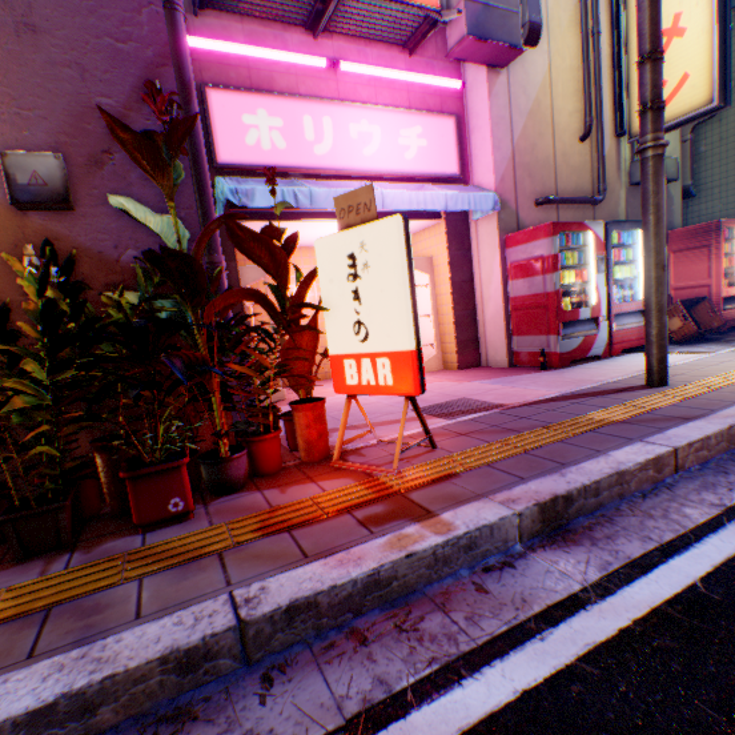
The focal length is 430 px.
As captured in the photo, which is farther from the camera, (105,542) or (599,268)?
(599,268)

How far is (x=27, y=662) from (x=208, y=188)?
14.0ft

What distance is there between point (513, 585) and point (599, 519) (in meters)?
0.79

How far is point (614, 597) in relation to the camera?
174 centimetres

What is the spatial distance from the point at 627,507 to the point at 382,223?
228 cm

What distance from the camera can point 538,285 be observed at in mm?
6288

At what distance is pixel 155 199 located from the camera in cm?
305

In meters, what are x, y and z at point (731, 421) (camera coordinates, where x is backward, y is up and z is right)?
(-3.09, -0.40, 2.67)

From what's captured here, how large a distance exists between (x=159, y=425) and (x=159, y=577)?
90 centimetres

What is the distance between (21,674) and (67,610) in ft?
1.13

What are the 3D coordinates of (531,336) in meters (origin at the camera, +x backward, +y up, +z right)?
(-6.53, 0.47, 2.53)

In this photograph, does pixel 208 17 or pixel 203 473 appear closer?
pixel 203 473

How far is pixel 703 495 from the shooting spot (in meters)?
2.45

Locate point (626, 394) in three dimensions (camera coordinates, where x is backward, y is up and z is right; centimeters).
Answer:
(-424, -28, 260)

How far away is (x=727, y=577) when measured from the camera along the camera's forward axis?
69.7 inches

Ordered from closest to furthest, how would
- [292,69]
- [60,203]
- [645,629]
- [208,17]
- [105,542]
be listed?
[645,629]
[105,542]
[60,203]
[208,17]
[292,69]

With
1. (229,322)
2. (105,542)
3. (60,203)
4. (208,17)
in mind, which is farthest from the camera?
(208,17)

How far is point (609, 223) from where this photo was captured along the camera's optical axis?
255 inches

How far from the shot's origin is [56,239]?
2.82 metres

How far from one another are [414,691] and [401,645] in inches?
7.8

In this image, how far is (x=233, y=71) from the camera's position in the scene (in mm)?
5465

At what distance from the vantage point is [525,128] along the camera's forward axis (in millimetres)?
6893

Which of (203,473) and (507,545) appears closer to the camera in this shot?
(507,545)
